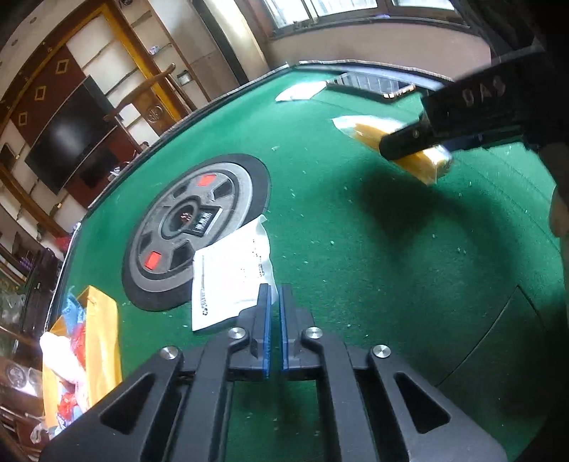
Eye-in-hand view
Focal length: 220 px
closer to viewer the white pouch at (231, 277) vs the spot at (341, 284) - The spot at (341, 284).
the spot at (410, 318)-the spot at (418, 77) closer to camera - The spot at (410, 318).
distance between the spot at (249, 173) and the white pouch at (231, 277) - 0.13 m.
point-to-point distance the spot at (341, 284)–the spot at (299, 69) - 0.60 m.
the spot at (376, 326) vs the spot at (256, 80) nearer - The spot at (376, 326).
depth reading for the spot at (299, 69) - 0.48 m.
